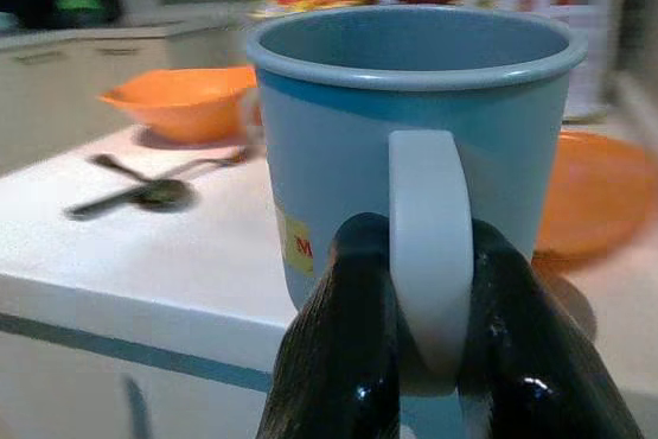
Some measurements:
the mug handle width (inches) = 0.5
